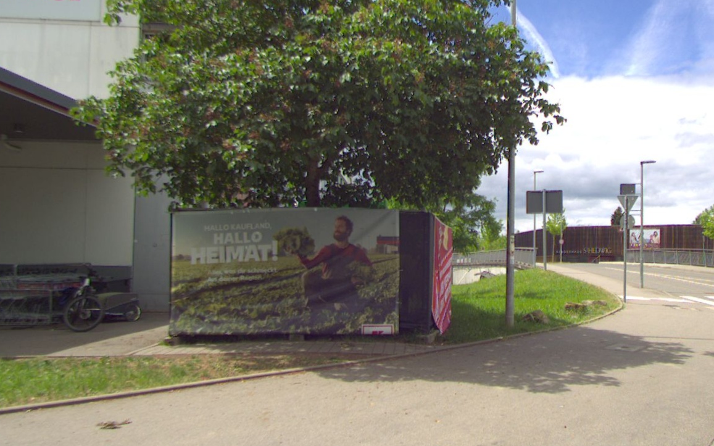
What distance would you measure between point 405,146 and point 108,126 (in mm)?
4849

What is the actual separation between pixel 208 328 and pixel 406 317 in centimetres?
301

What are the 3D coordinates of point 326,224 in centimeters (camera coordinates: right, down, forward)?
(-45, 3, 971)

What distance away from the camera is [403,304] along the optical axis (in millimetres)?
9593

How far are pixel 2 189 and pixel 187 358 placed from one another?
445 inches

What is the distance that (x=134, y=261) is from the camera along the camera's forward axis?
16.4 meters

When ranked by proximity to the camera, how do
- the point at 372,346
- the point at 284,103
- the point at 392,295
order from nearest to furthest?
the point at 284,103 < the point at 372,346 < the point at 392,295

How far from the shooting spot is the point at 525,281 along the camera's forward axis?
27.8 metres

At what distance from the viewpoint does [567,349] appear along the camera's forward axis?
859 cm

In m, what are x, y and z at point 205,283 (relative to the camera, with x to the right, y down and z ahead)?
(-2.28, 0.90, 9.69)

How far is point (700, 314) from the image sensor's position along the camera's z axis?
559 inches

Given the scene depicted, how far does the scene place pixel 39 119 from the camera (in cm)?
1456

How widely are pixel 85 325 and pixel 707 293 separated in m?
20.4

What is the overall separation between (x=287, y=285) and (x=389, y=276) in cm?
157

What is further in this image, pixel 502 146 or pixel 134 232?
pixel 134 232

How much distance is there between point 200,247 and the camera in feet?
32.2

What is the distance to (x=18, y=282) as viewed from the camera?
44.5ft

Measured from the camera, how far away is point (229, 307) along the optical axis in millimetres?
9727

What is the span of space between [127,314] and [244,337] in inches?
199

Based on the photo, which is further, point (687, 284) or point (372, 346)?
point (687, 284)

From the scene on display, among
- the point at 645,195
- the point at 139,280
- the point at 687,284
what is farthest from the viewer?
the point at 687,284

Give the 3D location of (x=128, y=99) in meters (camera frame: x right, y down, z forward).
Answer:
(-3.39, -1.78, 9.86)
